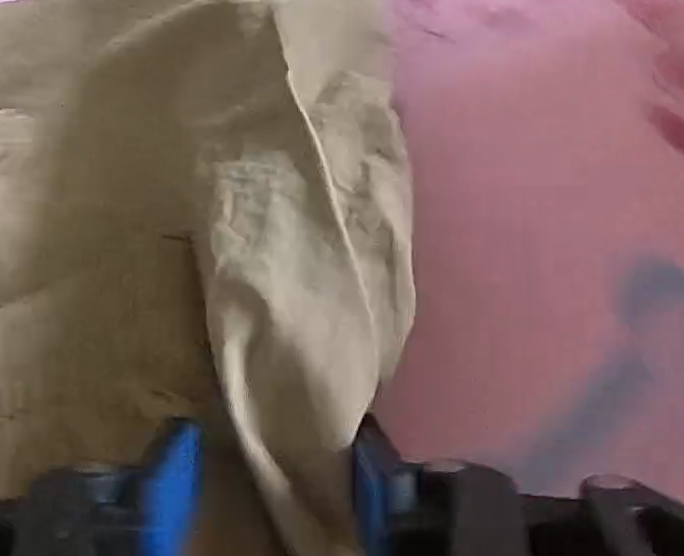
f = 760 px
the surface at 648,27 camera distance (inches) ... 9.7
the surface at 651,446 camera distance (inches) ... 7.5
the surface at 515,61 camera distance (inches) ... 10.3
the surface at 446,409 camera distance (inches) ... 8.6
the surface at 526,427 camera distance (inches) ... 8.1
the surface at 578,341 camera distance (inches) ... 8.3
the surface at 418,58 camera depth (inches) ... 11.0
